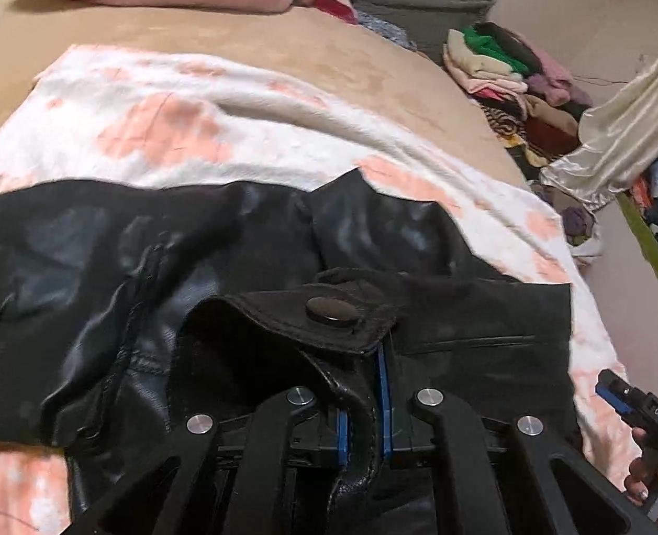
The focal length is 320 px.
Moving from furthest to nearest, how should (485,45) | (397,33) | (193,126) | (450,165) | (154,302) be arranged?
(397,33) > (485,45) > (450,165) > (193,126) > (154,302)

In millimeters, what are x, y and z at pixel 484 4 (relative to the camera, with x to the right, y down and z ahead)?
(864, -1544, 1246)

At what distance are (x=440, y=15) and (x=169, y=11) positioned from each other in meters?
1.533

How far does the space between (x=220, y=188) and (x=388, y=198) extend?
20.0 cm

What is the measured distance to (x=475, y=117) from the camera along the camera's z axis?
3.229ft

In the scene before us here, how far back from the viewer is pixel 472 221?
46.2 cm

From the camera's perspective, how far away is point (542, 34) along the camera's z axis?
4.584 ft

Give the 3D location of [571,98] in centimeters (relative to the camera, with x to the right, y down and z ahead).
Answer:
(130.7, -93.1, 121.4)

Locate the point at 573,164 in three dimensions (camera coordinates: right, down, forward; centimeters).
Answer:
(137.6, -58.1, 137.3)

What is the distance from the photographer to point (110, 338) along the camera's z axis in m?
0.138

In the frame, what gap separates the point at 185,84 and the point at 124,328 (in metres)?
0.297

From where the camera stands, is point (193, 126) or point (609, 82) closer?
point (193, 126)

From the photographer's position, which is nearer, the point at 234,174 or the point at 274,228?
the point at 274,228

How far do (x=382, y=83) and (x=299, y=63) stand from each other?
0.258 meters

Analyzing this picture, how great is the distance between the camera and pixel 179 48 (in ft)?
1.325

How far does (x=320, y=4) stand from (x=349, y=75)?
83.8cm

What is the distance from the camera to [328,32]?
33.47 inches

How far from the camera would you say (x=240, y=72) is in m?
0.375

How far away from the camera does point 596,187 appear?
51.18 inches

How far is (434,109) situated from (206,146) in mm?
707

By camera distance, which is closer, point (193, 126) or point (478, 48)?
point (193, 126)

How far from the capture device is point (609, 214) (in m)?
1.343

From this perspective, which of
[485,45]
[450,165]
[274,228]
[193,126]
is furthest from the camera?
[485,45]
